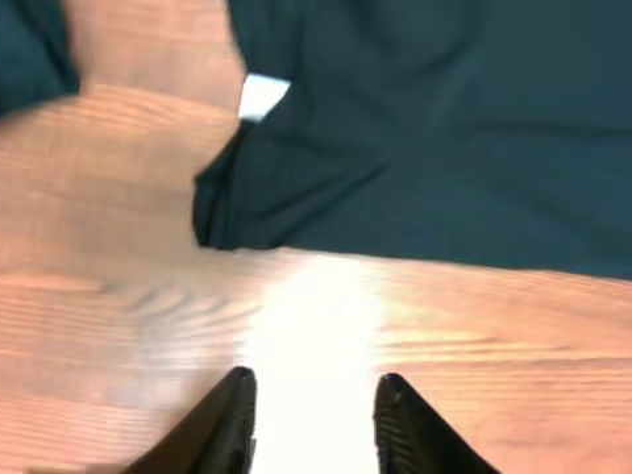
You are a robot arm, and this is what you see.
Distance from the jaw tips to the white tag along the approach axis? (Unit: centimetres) 28.0
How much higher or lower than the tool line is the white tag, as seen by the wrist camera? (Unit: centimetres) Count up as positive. +2.4
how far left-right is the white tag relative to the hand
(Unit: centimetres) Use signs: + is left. +4.5
